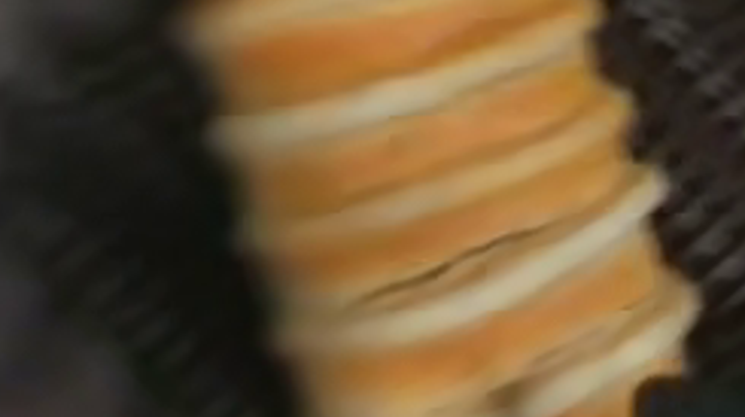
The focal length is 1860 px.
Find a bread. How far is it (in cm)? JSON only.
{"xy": [445, 205], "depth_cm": 27.1}
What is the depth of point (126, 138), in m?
0.326
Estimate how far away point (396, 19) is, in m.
0.268
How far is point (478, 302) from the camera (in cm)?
27.2
